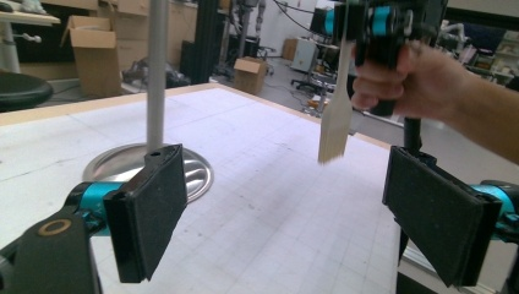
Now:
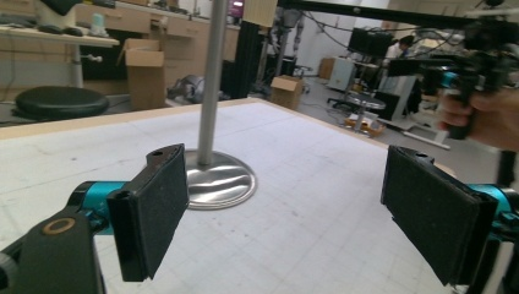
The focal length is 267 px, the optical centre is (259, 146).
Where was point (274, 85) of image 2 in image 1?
[237, 67]
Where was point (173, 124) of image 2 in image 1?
[122, 115]
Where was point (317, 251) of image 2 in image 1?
[273, 245]
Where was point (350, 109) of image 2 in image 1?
[313, 90]
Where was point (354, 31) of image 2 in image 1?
[315, 12]
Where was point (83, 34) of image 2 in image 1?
[14, 10]
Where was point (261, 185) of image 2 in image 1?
[217, 178]
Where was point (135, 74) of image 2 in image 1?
[83, 56]
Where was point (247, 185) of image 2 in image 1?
[203, 179]
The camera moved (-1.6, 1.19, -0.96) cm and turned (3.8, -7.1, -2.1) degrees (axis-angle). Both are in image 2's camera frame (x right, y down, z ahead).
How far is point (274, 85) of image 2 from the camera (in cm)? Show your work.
In image 1: (237, 67)
Lens distortion: small
Corrected for the turn = (237, 67) rotated by (-3.8, 7.1, 2.1) degrees = (273, 86)
Disparity in x = 273 - 274 = -1 px, too small to triangulate
Depth ≈ 303.1 cm
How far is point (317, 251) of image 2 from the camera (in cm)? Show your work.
In image 1: (273, 245)
Lens distortion: small
Corrected for the turn = (273, 245) rotated by (-3.8, 7.1, 2.1) degrees = (303, 268)
Disparity in y = 268 - 251 = 17 px
Pixels from centre = 268 - 146 = 122 px
Depth = (focal length × move down - pixels from centre × move ahead) / disparity = (267 × 1.19 - 122 × (-0.96)) / 17 = (317.73 - (-117.12)) / 17 = 434.85 / 17 = 25.6 cm
